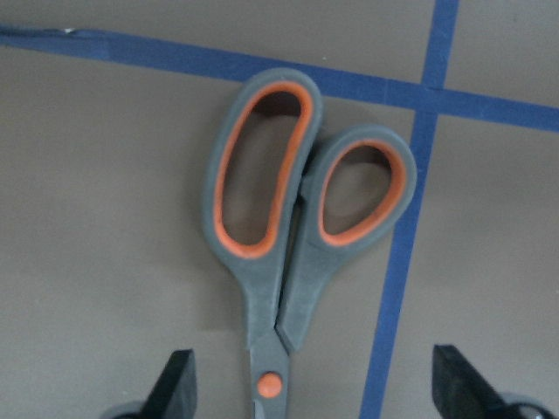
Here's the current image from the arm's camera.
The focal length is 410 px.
1. Estimate the true distance between the surface at <465, 305> and the surface at <100, 14>.
[1] 561 mm
[2] 185 mm
[3] 322 mm
[2] 185 mm
2. Who's closer to the camera, the surface at <246, 79> or the surface at <465, 305>?
[1] the surface at <246, 79>
[2] the surface at <465, 305>
[1] the surface at <246, 79>
3. i need the depth for the surface at <85, 29>
[1] 285 mm
[2] 136 mm
[3] 197 mm
[2] 136 mm
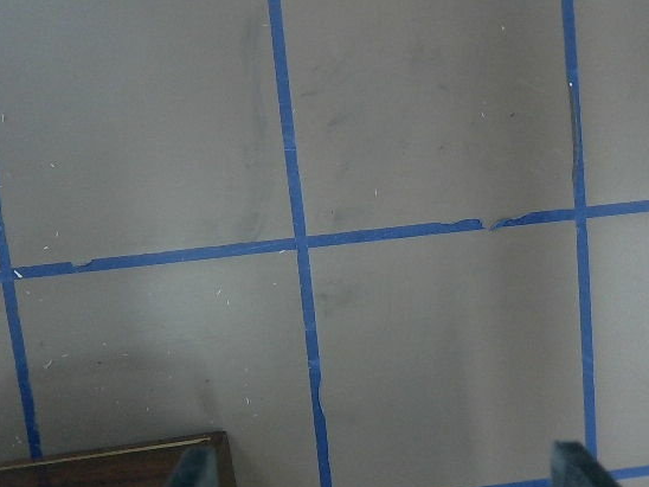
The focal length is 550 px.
4. Estimate the true distance between the surface at <505, 443> and the surface at <559, 301>.
[1] 566 mm
[2] 277 mm
[3] 135 mm
[4] 1160 mm
[3] 135 mm
5. i need the depth for the surface at <145, 337>
[1] 466 mm
[2] 195 mm
[3] 301 mm
[4] 720 mm
[1] 466 mm
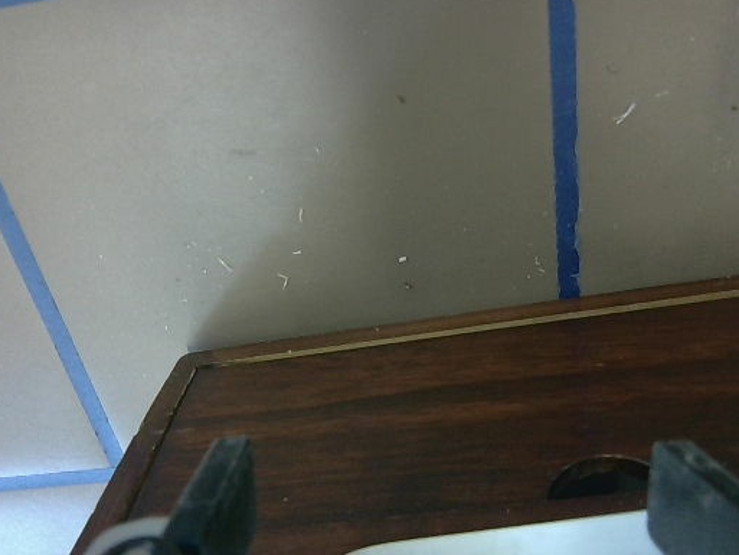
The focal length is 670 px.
6. Estimate the true distance between the surface at <708, 505> and the surface at <19, 427>.
[1] 622 mm
[2] 348 mm
[2] 348 mm
7. i need the depth for the surface at <19, 427>
[1] 785 mm
[2] 362 mm
[3] 1704 mm
[4] 3698 mm
[2] 362 mm
